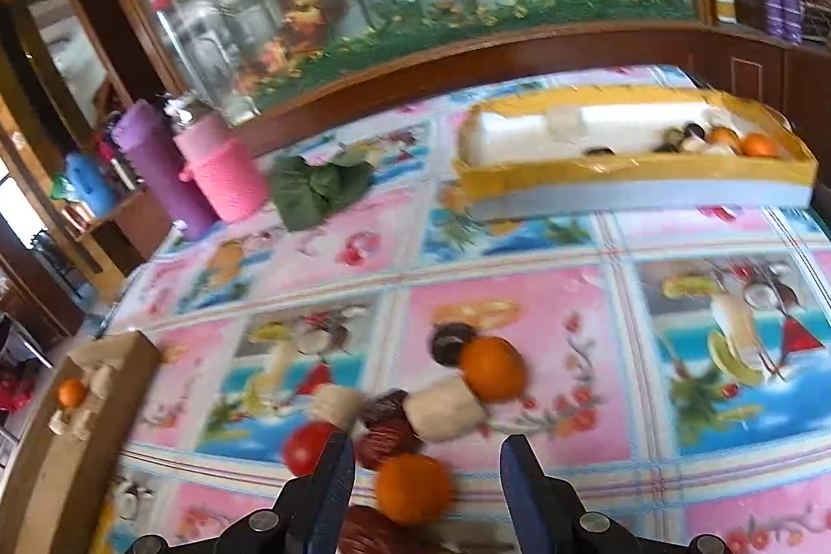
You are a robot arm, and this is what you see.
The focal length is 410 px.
Input: Suppose the tomato at (303, 449) is rotated so it points at the orange at (490, 363). Does it then point left or right in the camera's view?
Output: right
Input: Which side of the tomato at (303, 449), left or right as the camera sees it, would you poke so that it slides closer to the orange at (490, 363)?
Output: left
Input: If this photo were flipped upside down, would the orange at (490, 363) appear above the tomato at (303, 449)?
Output: no
